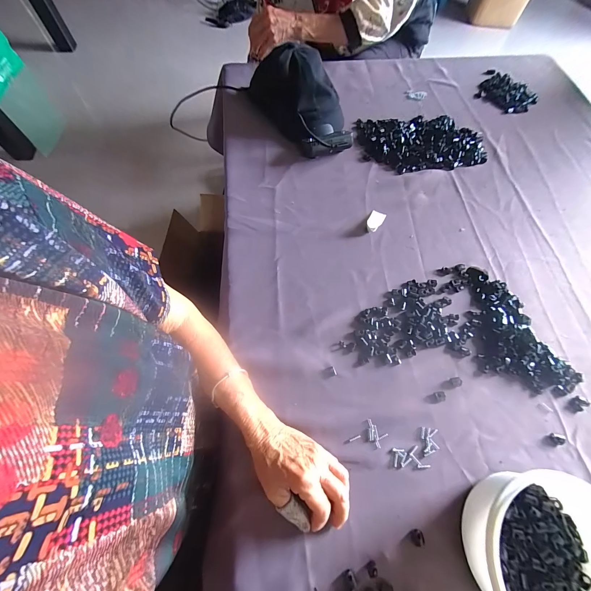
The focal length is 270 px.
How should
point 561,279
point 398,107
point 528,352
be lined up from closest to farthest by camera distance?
1. point 528,352
2. point 561,279
3. point 398,107

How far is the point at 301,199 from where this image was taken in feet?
1.72

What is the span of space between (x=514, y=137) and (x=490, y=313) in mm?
465

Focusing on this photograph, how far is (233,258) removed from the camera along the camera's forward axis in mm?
470

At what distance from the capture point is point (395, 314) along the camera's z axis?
0.43m

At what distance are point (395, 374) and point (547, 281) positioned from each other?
0.32 m

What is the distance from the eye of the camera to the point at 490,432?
1.215 feet

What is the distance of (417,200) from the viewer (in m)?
0.53

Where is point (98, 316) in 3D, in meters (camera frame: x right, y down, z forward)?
(-0.162, 0.017, 0.225)

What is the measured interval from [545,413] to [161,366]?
0.51m

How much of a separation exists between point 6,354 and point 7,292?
4.0 centimetres

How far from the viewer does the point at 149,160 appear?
174.6cm

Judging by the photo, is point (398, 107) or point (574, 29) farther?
point (574, 29)

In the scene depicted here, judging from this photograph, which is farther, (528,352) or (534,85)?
(534,85)

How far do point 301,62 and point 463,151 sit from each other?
14.67 inches

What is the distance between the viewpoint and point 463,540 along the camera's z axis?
1.043 feet

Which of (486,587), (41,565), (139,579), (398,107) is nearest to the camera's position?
(41,565)

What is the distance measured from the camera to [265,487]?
1.039ft

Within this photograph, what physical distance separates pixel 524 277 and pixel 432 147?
1.027 ft

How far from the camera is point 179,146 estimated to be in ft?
5.50

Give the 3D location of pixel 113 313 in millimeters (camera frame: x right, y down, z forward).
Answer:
(-160, 16, 239)

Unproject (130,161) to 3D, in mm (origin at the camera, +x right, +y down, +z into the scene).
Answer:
(-1082, -878, 1789)

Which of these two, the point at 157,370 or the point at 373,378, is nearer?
the point at 157,370
